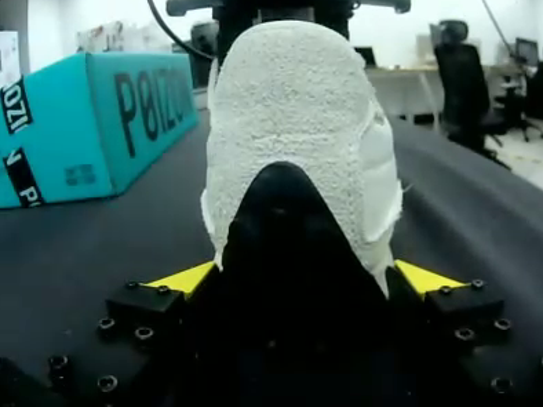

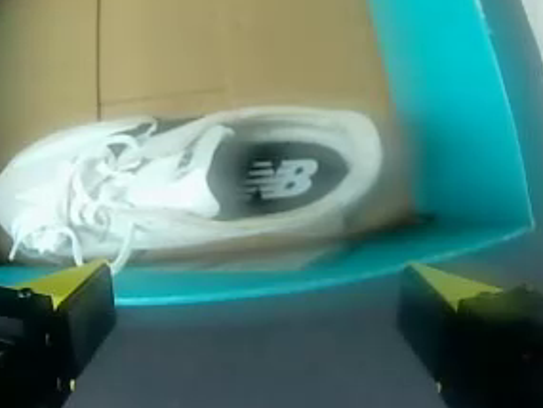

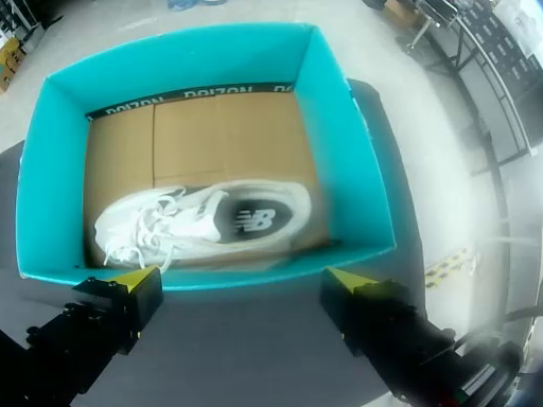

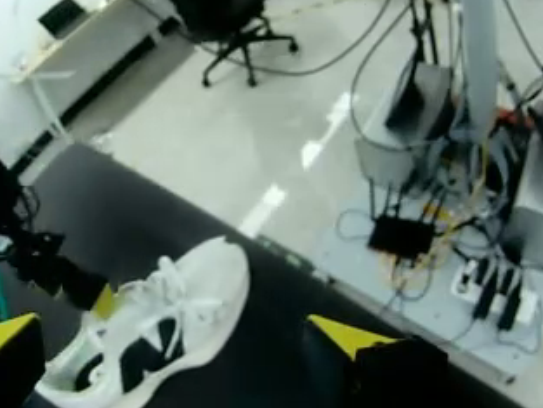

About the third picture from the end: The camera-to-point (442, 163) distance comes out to 26 cm.
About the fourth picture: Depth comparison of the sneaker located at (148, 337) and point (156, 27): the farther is point (156, 27).
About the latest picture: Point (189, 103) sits 229 cm from the camera.
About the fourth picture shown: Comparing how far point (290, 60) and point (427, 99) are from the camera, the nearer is point (427, 99).
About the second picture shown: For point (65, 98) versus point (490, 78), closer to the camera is point (490, 78).
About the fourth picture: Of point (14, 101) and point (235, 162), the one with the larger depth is point (14, 101).
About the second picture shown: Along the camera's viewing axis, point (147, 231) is 29 cm out.
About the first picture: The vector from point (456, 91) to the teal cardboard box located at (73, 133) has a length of 197 cm.
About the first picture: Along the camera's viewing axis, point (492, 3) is 231 cm out.
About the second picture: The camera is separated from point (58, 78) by 31 cm.
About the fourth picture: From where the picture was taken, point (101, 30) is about 283 cm away.
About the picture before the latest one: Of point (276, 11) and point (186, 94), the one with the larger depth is point (276, 11).
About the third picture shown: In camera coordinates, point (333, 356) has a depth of 31 cm.
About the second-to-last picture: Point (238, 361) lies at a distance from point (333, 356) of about 16 cm.
